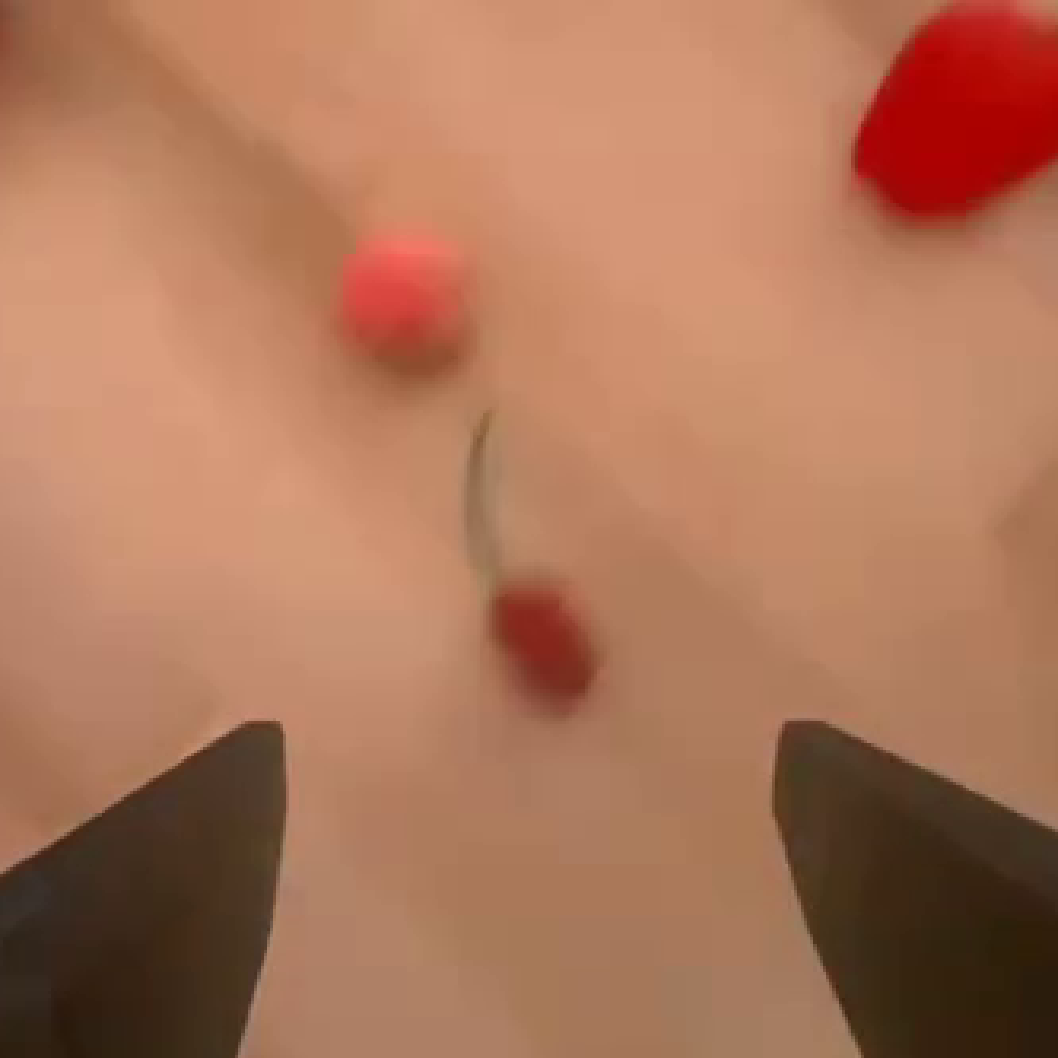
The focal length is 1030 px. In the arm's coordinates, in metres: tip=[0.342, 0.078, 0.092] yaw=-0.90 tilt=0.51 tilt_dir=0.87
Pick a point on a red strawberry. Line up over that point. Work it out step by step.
Red strawberry: pixel (980, 103)
Spot straight below the gripper: (561, 735)
Error right in the image ≈ 0.082 m
Error up in the image ≈ 0.119 m
Image right, in the arm's axes = (cos(yaw), sin(yaw)) = (cos(-0.90), sin(-0.90)) = (0.622, -0.783)
Image up, in the arm's axes = (-sin(yaw), cos(yaw)) = (0.783, 0.622)
Move = error right × image right + error up × image up = 0.082 × (0.622, -0.783) + 0.119 × (0.783, 0.622) = (0.144, 0.010) m
Target = tip + move = (0.342, 0.078) + (0.144, 0.010) = (0.486, 0.088) m
Distance to move = √(0.144² + 0.010²) = 0.144 m
Lined up to begin with (within 0.02 m)? 0.144 ≥ 0.02, so no
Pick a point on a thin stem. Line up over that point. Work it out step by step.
Thin stem: pixel (481, 503)
Spot straight below the gripper: (561, 735)
Error right in the image ≈ -0.016 m
Error up in the image ≈ 0.049 m
Image right, in the arm's axes = (cos(yaw), sin(yaw)) = (cos(-0.90), sin(-0.90)) = (0.622, -0.783)
Image up, in the arm's axes = (-sin(yaw), cos(yaw)) = (0.783, 0.622)
Move = error right × image right + error up × image up = -0.016 × (0.622, -0.783) + 0.049 × (0.783, 0.622) = (0.028, 0.043) m
Target = tip + move = (0.342, 0.078) + (0.028, 0.043) = (0.370, 0.121) m
Distance to move = √(0.028² + 0.043²) = 0.051 m
Lined up to begin with (within 0.02 m)? 0.051 ≥ 0.02, so no
